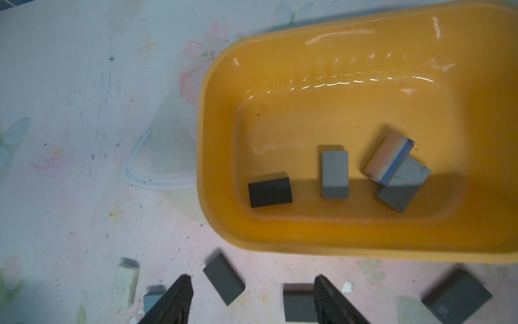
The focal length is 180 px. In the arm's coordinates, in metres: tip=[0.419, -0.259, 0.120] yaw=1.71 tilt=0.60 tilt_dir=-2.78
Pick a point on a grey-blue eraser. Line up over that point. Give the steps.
Grey-blue eraser: pixel (400, 190)
Spot straight below the gripper: (269, 231)
Offset right in the picture ≈ 0.123 m
Offset up in the picture ≈ 0.040 m
Picture right, in the arm's axes = (cos(yaw), sin(yaw)) = (cos(1.71), sin(1.71)) = (-0.139, 0.990)
Picture up, in the arm's axes = (-sin(yaw), cos(yaw)) = (-0.990, -0.139)
Move = offset right * picture right + offset up * picture up = 0.123 * (-0.139, 0.990) + 0.040 * (-0.990, -0.139) = (-0.057, 0.116) m
New position = tip + move = (0.419, -0.259) + (-0.057, 0.116) = (0.362, -0.143) m
Distance to move = sqrt((-0.057)^2 + 0.116^2) = 0.129 m
Lined up to begin with (within 0.02 m)? 0.129 >= 0.02, so no
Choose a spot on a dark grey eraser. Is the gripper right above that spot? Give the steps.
Dark grey eraser: pixel (335, 159)
Spot straight below the gripper: (269, 231)
Offset right in the picture ≈ 0.067 m
Offset up in the picture ≈ 0.068 m
Picture right, in the arm's axes = (cos(yaw), sin(yaw)) = (cos(1.71), sin(1.71)) = (-0.139, 0.990)
Picture up, in the arm's axes = (-sin(yaw), cos(yaw)) = (-0.990, -0.139)
Move = offset right * picture right + offset up * picture up = 0.067 * (-0.139, 0.990) + 0.068 * (-0.990, -0.139) = (-0.077, 0.057) m
New position = tip + move = (0.419, -0.259) + (-0.077, 0.057) = (0.342, -0.202) m
Distance to move = sqrt((-0.077)^2 + 0.057^2) = 0.096 m
Lined up (within 0.02 m)? 0.096 >= 0.02, so no
